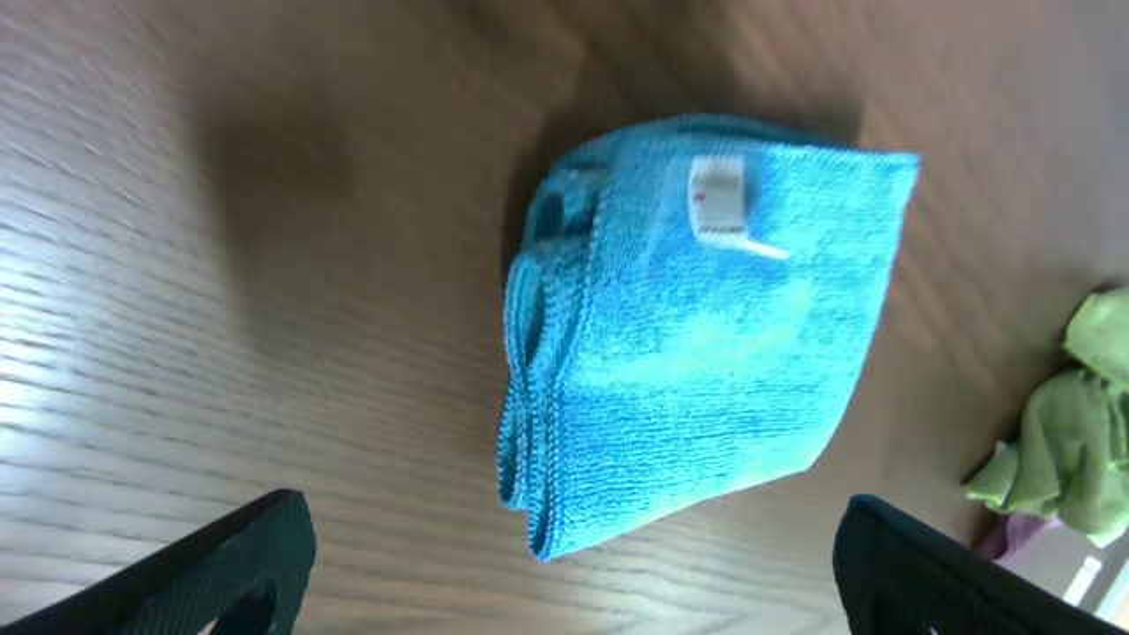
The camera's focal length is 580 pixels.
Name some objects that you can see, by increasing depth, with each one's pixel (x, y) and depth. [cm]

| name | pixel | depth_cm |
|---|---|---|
| blue folded towel | [658, 371] | 16.8 |
| green cloth | [1069, 461] | 42.7 |
| purple cloth | [1009, 535] | 47.7 |

